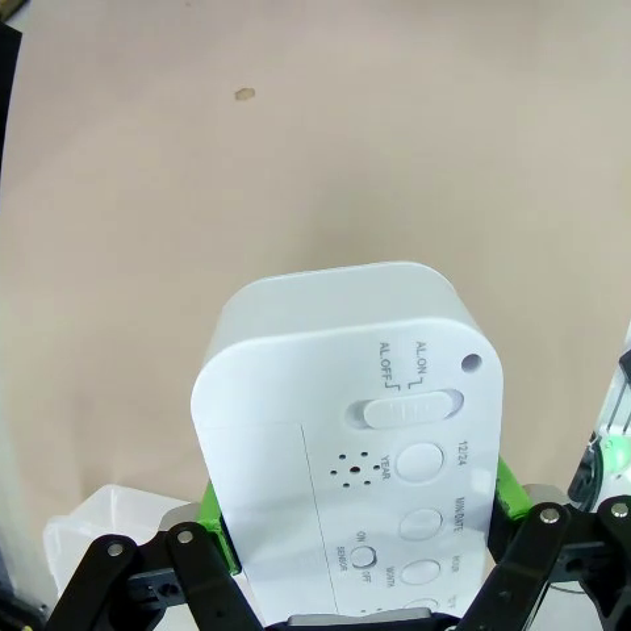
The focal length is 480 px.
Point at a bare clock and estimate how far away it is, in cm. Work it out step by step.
Position in the image: (347, 448)
Edges: (201, 447), (500, 435)
Apparent span = √((500 - 201)² + (447 - 435)²) = 299 px
True span ≈ 6.8 cm
Depth = focal length × true span / apparent span = 480 × 6.8 / 299 = 10.9 cm
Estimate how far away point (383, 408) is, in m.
0.10
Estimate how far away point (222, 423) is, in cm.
9.9
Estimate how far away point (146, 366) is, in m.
0.41
